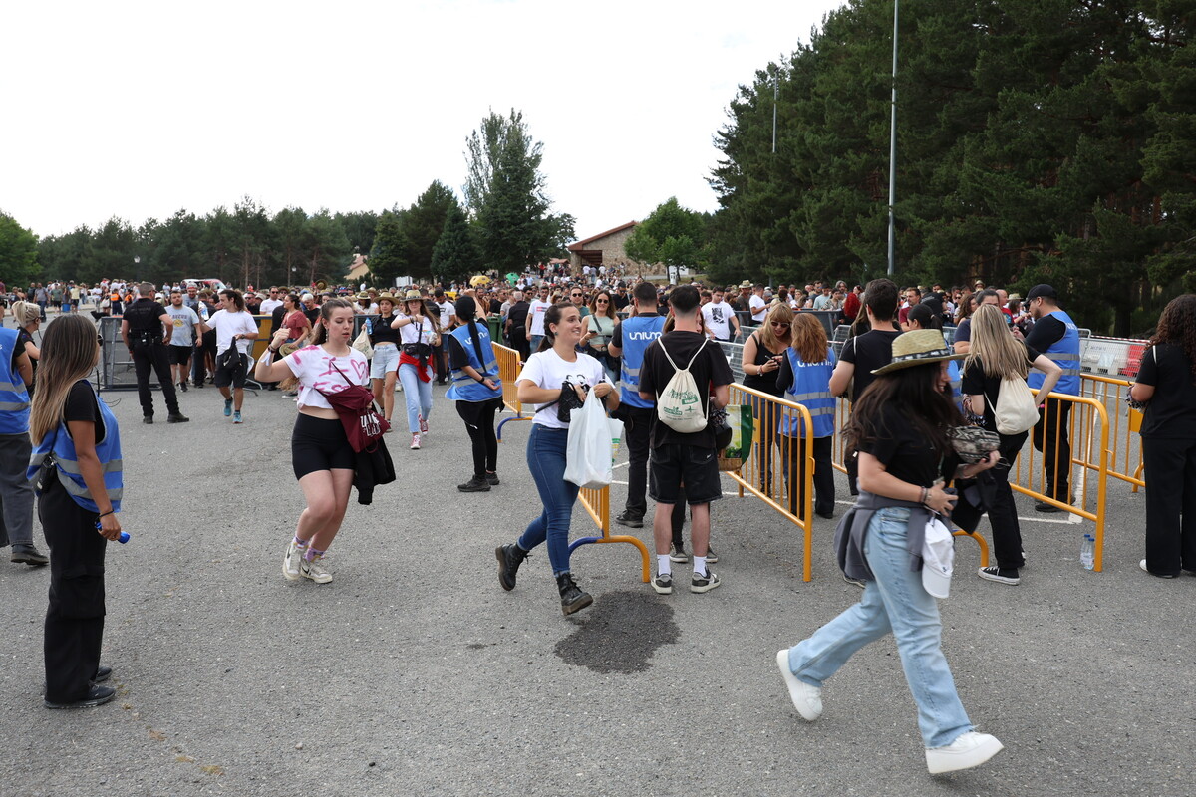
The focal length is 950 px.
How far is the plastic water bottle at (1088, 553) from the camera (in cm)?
629.7
